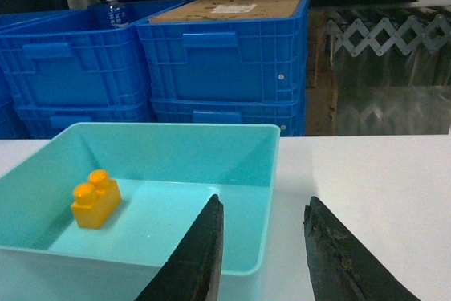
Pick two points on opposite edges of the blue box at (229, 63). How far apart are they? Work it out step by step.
Real size ≈ 15.4 cm
Edge pixels: (223, 21), (235, 101)
Size in the image = √((235 - 223)² + (101 - 21)²) = 81 px
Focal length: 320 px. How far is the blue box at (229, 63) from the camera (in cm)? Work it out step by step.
Depth = focal length × real size / size in the image = 320 × 15.4 / 81 = 60.8 cm
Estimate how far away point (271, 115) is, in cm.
63.0
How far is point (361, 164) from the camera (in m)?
0.51
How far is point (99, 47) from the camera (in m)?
0.60
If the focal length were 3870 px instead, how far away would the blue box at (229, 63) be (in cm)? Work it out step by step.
Depth = focal length × real size / size in the image = 3870 × 15.4 / 81 = 735.8 cm
